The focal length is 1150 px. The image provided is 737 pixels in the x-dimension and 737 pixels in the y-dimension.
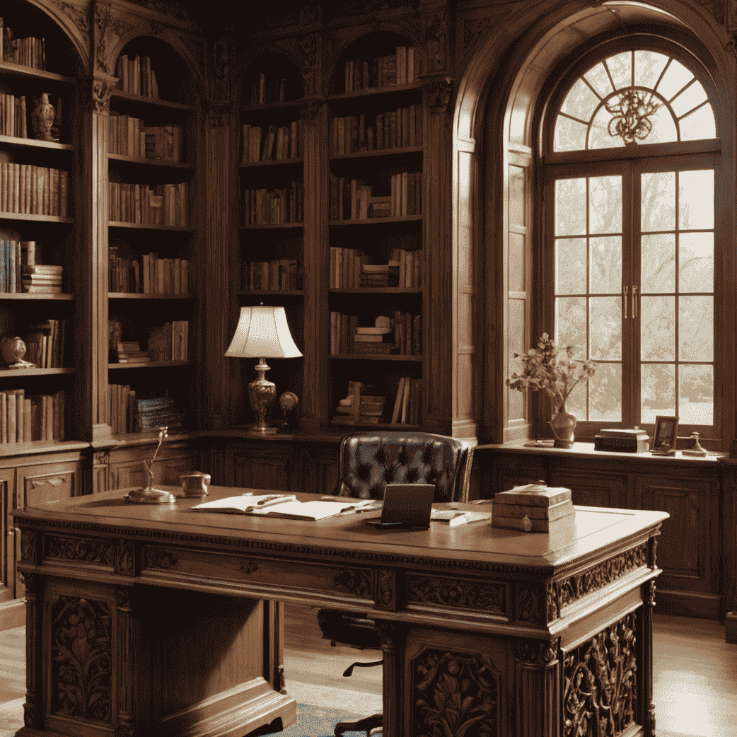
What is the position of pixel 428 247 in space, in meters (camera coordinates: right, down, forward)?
(0.32, -0.65, 6.25)

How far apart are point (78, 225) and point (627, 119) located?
306cm

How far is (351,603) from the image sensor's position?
3159 millimetres

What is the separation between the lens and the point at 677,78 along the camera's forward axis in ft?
20.9

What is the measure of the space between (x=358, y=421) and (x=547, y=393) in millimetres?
1074

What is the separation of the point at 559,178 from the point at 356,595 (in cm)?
408

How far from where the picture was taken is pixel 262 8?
267 inches

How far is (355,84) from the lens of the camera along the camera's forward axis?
260 inches

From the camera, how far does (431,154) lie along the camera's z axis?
6.25 m

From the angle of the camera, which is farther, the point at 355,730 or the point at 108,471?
the point at 108,471

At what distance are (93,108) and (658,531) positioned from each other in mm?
3820

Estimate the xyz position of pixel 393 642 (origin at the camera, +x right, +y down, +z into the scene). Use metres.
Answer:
(0.07, 0.74, 3.08)

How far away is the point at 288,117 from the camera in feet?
23.0

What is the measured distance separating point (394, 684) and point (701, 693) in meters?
2.01

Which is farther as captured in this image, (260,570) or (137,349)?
(137,349)

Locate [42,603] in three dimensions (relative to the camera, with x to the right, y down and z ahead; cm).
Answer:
(-106, 77, 367)

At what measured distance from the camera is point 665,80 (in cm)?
640

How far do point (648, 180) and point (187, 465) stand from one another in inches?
121

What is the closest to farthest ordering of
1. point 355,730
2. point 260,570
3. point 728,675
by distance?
point 260,570 → point 355,730 → point 728,675

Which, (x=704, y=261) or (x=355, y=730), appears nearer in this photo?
(x=355, y=730)

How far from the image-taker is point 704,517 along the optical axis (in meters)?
5.82

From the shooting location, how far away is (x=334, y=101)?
261 inches

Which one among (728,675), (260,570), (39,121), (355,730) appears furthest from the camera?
(39,121)
